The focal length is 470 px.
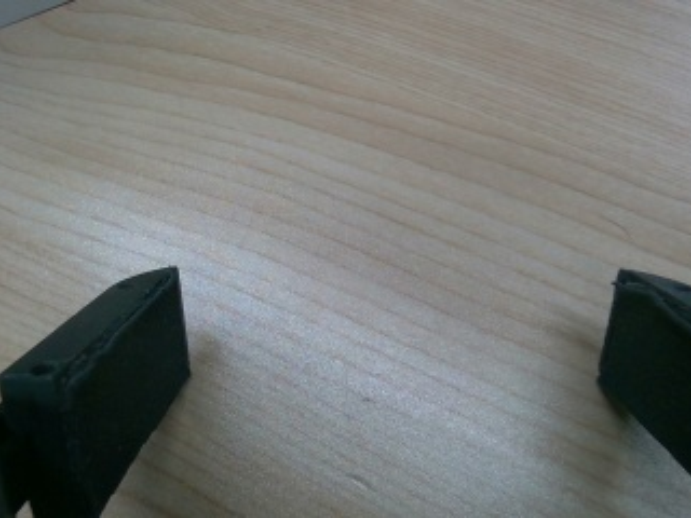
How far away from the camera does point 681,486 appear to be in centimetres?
8.6

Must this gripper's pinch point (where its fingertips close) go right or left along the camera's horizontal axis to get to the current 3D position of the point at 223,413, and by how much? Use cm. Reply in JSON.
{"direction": "left", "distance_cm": 3.5}

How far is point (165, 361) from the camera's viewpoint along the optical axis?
0.078 meters

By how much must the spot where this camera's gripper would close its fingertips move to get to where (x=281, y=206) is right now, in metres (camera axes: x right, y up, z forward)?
(-0.026, 0.020, 0.005)

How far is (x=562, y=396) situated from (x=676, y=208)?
2.31 inches

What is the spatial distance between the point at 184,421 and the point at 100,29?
0.128 meters

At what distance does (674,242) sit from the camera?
0.110 metres

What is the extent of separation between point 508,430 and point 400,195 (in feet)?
0.193

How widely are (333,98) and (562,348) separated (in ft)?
0.290

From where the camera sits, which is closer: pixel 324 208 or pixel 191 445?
pixel 191 445

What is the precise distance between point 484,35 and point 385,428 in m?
0.120

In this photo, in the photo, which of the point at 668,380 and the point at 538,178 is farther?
the point at 538,178

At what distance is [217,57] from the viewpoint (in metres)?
0.142

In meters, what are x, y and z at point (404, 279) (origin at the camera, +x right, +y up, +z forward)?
(0.014, -0.005, 0.107)

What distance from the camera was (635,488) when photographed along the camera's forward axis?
0.086 metres

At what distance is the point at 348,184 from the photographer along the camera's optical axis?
11.9 cm

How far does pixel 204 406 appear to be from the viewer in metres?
0.095

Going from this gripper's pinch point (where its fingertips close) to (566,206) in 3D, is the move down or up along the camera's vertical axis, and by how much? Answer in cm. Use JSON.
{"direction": "up", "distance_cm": 1.9}

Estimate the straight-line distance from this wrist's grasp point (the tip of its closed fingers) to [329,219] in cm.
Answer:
2.2

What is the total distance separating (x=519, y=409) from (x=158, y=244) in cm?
8.8

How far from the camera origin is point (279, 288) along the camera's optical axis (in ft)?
0.350

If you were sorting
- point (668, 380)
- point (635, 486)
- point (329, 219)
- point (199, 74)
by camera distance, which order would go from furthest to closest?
point (199, 74)
point (329, 219)
point (635, 486)
point (668, 380)

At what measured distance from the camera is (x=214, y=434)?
93 millimetres

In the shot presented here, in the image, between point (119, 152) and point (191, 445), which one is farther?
point (119, 152)

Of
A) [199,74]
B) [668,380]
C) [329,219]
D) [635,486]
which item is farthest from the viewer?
[199,74]

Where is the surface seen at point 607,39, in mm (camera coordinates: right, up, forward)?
(81, 68, 142)

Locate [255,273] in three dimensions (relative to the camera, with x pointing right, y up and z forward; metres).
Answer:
(-0.021, -0.003, 0.109)
